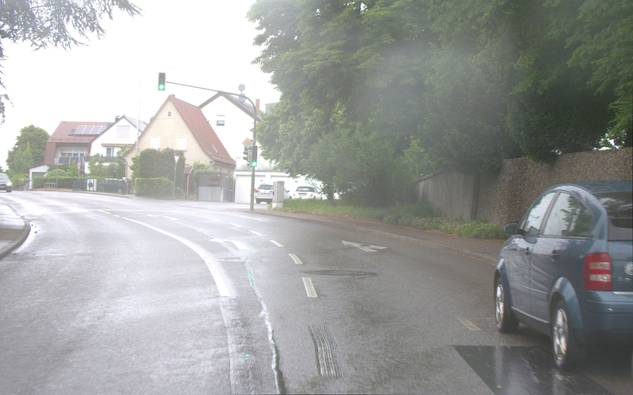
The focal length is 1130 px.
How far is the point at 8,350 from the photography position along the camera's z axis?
10.1 metres

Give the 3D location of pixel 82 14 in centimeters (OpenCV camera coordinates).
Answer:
(-606, -467, 2955)

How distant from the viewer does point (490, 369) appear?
9091 millimetres

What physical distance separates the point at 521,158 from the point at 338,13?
14874 millimetres

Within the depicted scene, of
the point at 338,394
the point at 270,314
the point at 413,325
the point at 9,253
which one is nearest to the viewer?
the point at 338,394

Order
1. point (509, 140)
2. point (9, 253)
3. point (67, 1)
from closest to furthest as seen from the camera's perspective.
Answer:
point (9, 253) < point (67, 1) < point (509, 140)

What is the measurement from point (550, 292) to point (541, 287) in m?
0.11

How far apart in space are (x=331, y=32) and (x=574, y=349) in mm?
28622

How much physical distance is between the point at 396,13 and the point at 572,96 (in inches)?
406

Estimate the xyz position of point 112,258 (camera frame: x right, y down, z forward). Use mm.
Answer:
(-3755, 1213, 21043)

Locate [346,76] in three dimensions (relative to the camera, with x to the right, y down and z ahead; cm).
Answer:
(105, -381, 3686)

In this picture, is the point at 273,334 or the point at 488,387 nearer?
the point at 488,387

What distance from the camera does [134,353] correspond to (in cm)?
991

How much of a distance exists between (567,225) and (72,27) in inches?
893

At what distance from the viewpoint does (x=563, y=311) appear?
30.5 feet

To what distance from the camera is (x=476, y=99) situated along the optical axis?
3314 centimetres

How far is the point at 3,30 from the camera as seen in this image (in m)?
29.9

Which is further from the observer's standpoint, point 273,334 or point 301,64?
point 301,64

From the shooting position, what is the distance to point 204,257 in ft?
70.5

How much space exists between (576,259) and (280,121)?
54100 millimetres

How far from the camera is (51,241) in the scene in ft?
87.2

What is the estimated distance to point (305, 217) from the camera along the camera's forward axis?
154 ft

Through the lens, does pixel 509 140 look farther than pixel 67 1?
Yes
